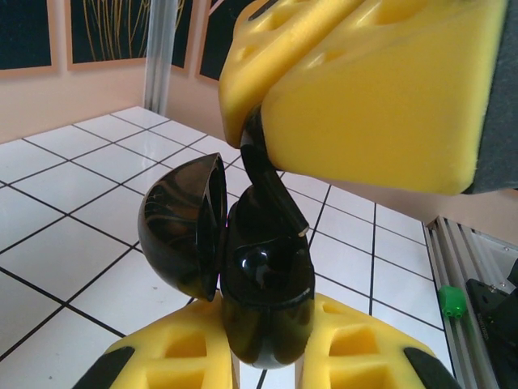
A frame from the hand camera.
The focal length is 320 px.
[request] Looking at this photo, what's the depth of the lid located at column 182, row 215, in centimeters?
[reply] 6.4 centimeters
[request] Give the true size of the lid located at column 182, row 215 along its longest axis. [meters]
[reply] 0.031 meters
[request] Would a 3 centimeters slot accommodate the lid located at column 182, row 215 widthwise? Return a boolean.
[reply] True
